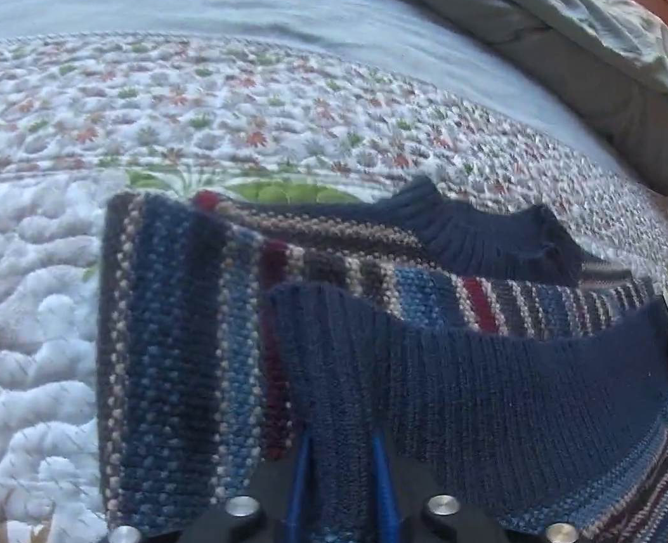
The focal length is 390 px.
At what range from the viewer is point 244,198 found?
0.625ft

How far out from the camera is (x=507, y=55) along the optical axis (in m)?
0.537

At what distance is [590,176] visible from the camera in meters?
0.428

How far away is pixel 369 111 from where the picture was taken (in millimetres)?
282

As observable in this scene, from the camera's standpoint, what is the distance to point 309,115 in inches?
9.97

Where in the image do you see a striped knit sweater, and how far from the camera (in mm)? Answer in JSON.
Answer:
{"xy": [177, 344], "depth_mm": 117}

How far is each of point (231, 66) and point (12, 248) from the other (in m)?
0.202

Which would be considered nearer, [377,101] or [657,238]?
[377,101]

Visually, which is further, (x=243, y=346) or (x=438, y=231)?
(x=438, y=231)

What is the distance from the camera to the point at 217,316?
13.0 cm

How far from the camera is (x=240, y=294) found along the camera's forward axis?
0.139 m

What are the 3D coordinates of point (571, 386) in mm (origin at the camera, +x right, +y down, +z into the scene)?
(129, 57, 174)

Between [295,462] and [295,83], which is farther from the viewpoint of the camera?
[295,83]

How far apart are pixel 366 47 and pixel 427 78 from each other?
0.230 ft

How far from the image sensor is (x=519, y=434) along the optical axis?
14.5cm

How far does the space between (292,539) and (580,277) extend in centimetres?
29.8

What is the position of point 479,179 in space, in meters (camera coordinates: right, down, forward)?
(0.117, -0.078, 0.296)

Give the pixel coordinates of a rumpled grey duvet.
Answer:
[564, 27]

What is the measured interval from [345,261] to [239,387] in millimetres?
74
